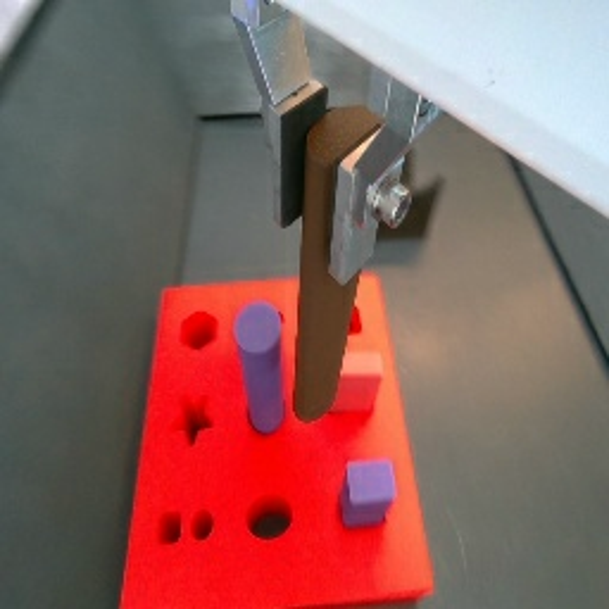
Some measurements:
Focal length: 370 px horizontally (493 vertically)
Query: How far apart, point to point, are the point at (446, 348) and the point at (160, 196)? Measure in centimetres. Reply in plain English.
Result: The 3D distance between the point at (446, 348) and the point at (160, 196) comes to 38.0 cm.
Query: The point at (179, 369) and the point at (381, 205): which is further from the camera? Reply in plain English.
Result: In terms of distance to the camera, between the point at (179, 369) and the point at (381, 205) the larger belongs to the point at (179, 369).
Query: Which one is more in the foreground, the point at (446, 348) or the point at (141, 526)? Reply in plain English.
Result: Looking at the point at (446, 348) and the point at (141, 526), the camera sits closer to the point at (141, 526).
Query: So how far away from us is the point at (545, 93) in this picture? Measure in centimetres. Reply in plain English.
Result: The estimated depth of the point at (545, 93) from the camera is 6.1 cm.
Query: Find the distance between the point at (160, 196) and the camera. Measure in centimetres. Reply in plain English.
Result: The camera is separated from the point at (160, 196) by 48.2 cm.
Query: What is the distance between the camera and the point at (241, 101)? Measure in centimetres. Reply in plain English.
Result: In camera coordinates, the point at (241, 101) has a depth of 61.4 cm.
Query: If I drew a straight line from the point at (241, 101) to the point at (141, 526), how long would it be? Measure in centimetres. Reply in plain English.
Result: The straight-line distance between the point at (241, 101) and the point at (141, 526) is 50.4 cm.
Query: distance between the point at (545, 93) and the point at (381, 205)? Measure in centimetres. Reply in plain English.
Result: The Euclidean distance from the point at (545, 93) to the point at (381, 205) measures 5.2 cm.
